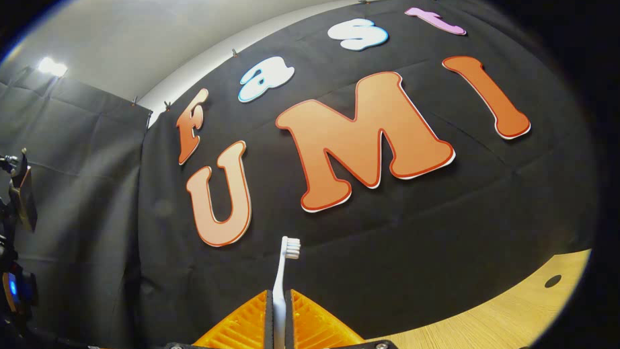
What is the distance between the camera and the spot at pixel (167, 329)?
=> 368 millimeters.
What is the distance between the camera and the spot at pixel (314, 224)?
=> 479 millimeters.
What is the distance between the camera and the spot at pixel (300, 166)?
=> 529 millimeters.
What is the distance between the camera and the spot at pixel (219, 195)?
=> 632 millimeters.
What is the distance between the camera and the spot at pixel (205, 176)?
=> 684 millimeters.
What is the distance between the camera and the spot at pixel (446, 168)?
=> 383 millimeters.
